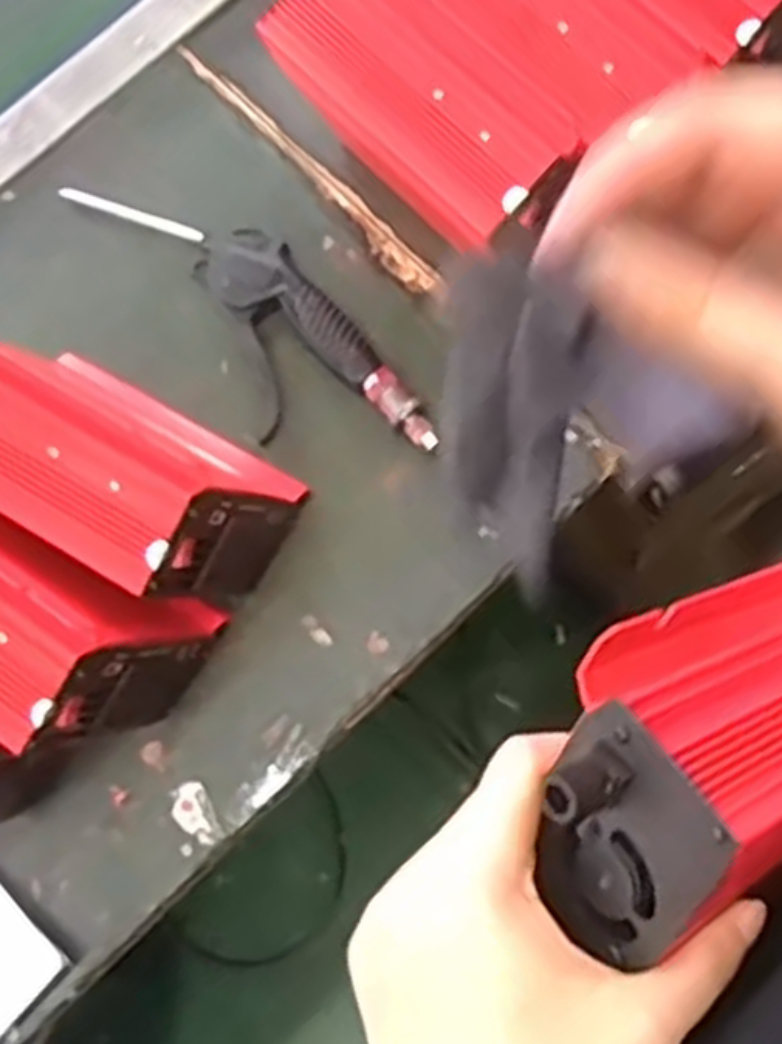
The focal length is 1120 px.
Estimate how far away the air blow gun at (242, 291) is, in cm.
65.2
